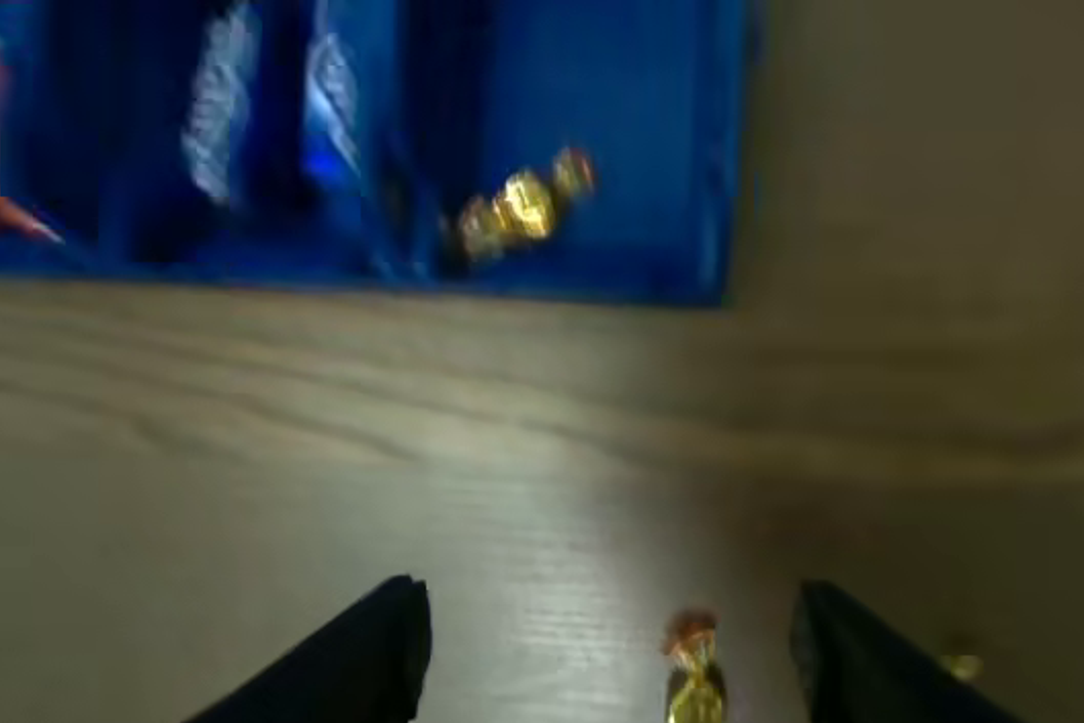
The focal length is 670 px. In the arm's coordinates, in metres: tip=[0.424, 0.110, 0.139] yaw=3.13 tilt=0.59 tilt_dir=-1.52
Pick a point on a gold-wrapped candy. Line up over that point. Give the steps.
Gold-wrapped candy: at (511, 222)
Going straight down, the gripper lands at: (639, 497)
Error right in the picture ≈ -0.049 m
Error up in the picture ≈ 0.100 m
Picture right, in the arm's axes = (cos(yaw), sin(yaw)) = (cos(3.13), sin(3.13)) = (-1.000, 0.012)
Picture up, in the arm's axes = (-sin(yaw), cos(yaw)) = (-0.012, -1.000)
Move = error right × picture right + error up × picture up = -0.049 × (-1.000, 0.012) + 0.100 × (-0.012, -1.000) = (0.048, -0.101) m
Goal = tip + move = (0.424, 0.110) + (0.048, -0.101) = (0.472, 0.009) m
Length of the move = √(0.048² + (-0.101)²) = 0.112 m
Lined up before moving (within 0.02 m)? 0.112 ≥ 0.02, so no
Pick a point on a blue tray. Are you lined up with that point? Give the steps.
Blue tray: at (529, 78)
Going straight down, the gripper lands at: (639, 497)
Error right in the picture ≈ -0.046 m
Error up in the picture ≈ 0.161 m
Picture right, in the arm's axes = (cos(yaw), sin(yaw)) = (cos(3.13), sin(3.13)) = (-1.000, 0.012)
Picture up, in the arm's axes = (-sin(yaw), cos(yaw)) = (-0.012, -1.000)
Move = error right × picture right + error up × picture up = -0.046 × (-1.000, 0.012) + 0.161 × (-0.012, -1.000) = (0.044, -0.162) m
Goal = tip + move = (0.424, 0.110) + (0.044, -0.162) = (0.468, -0.052) m
Length of the move = √(0.044² + (-0.162)²) = 0.168 m
Lined up (within 0.02 m)? 0.168 ≥ 0.02, so no
